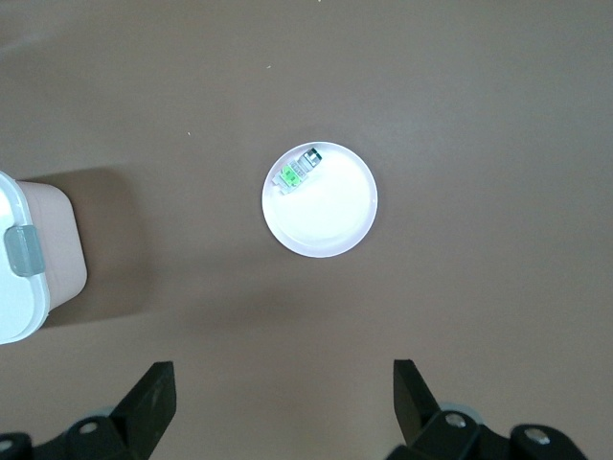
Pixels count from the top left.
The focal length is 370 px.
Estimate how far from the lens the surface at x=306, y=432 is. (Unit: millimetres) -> 657 mm.
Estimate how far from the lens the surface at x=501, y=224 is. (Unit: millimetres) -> 603 mm.
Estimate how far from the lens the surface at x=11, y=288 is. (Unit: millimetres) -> 484 mm.
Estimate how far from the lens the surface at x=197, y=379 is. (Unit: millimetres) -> 653 mm.
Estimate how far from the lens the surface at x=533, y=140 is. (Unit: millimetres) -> 586 mm.
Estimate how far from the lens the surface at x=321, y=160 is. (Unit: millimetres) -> 596 mm.
